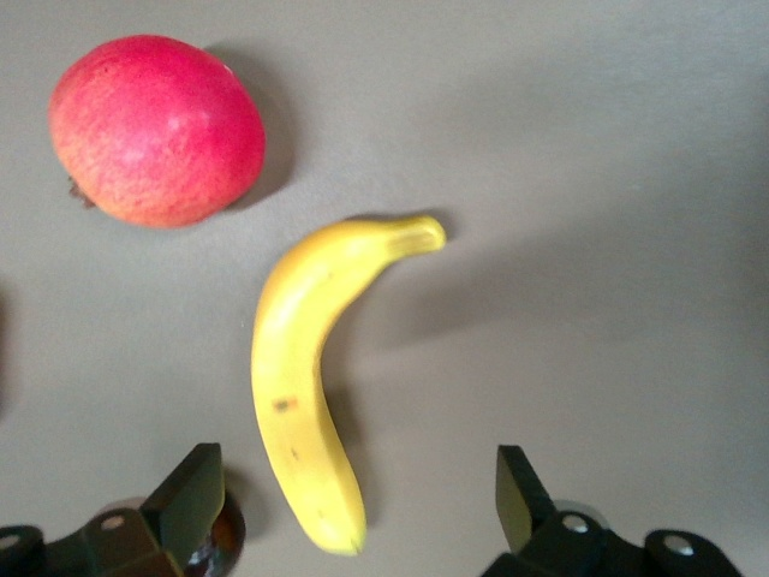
If the picture loses rows of pixels from its bottom, does the plain red round fruit at pixel (156, 125) outlast the banana?
yes
To set a cup down as far from the plain red round fruit at pixel (156, 125) as possible, which side of the image should it go on, left or right?
right
If this photo were rotated 180 degrees, which side would the plain red round fruit at pixel (156, 125) be on, right or left?
right
